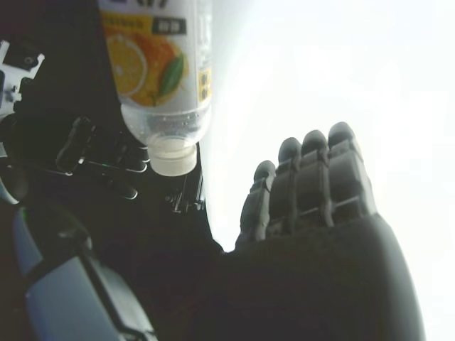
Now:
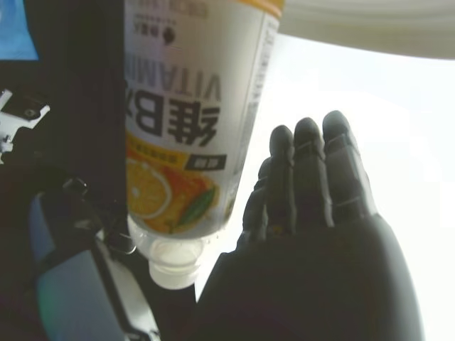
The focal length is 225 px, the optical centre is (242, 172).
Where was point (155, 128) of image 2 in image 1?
out of view
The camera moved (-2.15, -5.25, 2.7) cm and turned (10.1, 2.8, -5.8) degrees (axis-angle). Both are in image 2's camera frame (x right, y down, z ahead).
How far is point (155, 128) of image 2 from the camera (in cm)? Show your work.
Match in image 1: out of view, so can't triangulate
Depth ~ 8.7 cm
